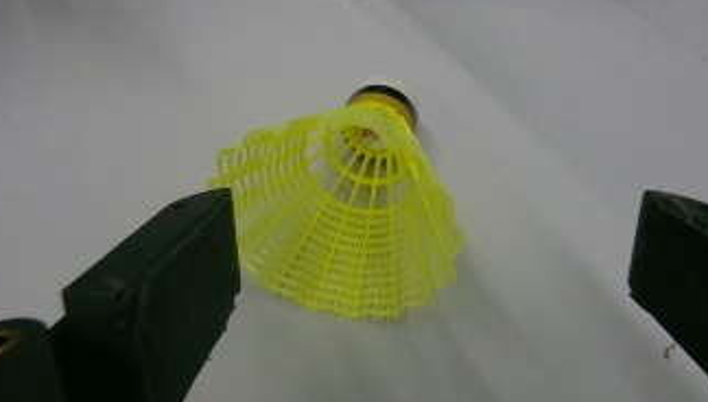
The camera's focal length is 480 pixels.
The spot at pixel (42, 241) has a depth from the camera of 0.16 metres.
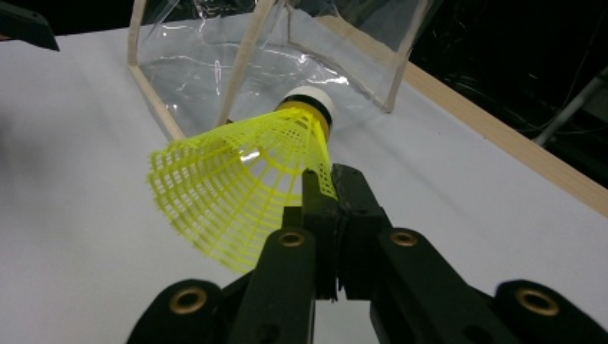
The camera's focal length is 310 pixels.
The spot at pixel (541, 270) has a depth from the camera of 0.26 metres.
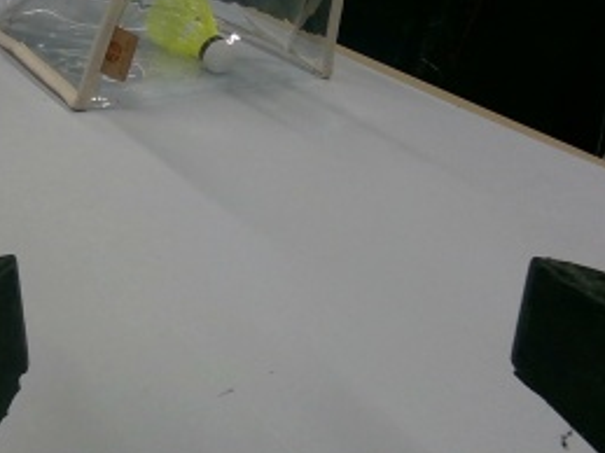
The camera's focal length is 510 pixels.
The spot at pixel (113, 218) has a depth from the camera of 0.24 metres.
